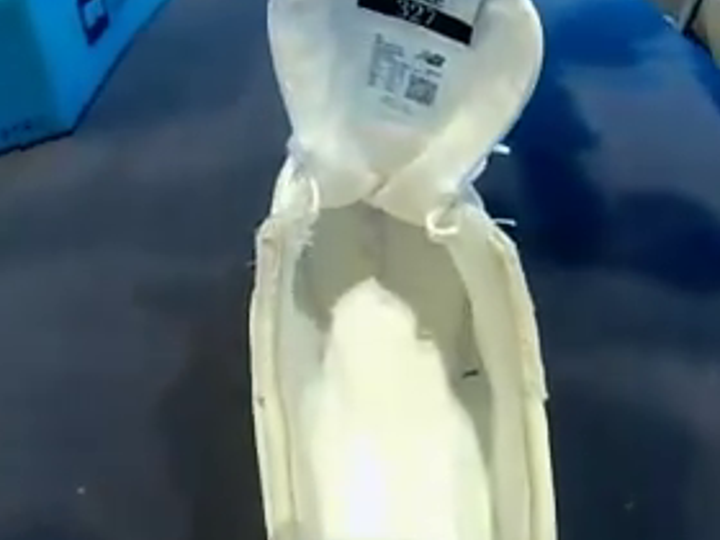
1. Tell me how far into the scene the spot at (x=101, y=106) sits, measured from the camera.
approx. 42.4 centimetres
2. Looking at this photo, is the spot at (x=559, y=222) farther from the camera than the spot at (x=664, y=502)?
yes
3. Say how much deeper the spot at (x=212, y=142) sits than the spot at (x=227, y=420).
approx. 14.1 centimetres
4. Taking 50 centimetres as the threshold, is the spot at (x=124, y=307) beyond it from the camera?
no
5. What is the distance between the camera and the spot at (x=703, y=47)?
approx. 167.8 centimetres
